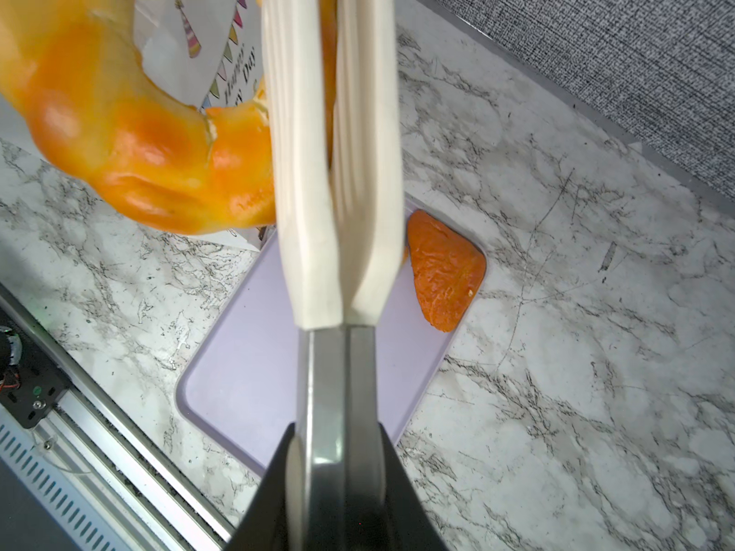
1. Depth order question: does the spot at pixel (206, 22) come after the spot at pixel (579, 519) going away from the camera? Return JSON.
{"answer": false}
2. Which one is closer up, the spot at pixel (369, 376) or the spot at pixel (228, 345)? Return JSON.
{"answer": "spot at pixel (369, 376)"}
3. Estimate depth: the spot at pixel (467, 91). Report lengths in inches. Return JSON.
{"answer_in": 18.4}
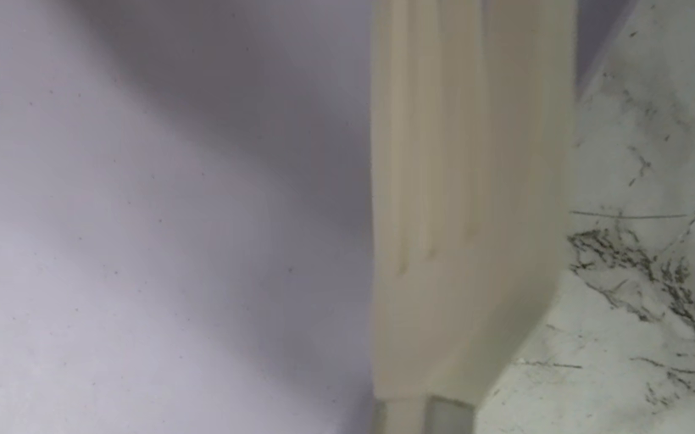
4. Depth order question: does the spot at pixel (635, 309) come after the spot at pixel (341, 341) going away from the camera? Return JSON.
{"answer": true}
5. Which one is closer up, the spot at pixel (229, 172) or the spot at pixel (683, 117)? Return JSON.
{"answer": "spot at pixel (229, 172)"}
6. Estimate depth: the spot at pixel (347, 409). Report lengths in inches. Return JSON.
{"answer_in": 7.0}
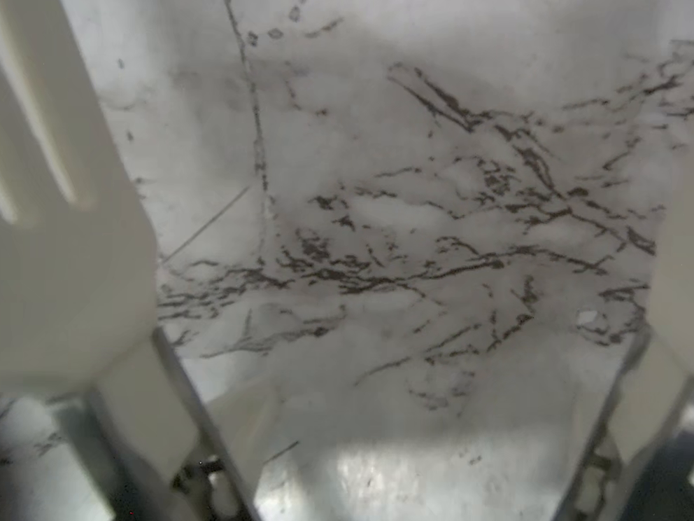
7. Estimate depth: the spot at pixel (520, 105). Report lengths in inches. Return JSON.
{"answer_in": 3.6}
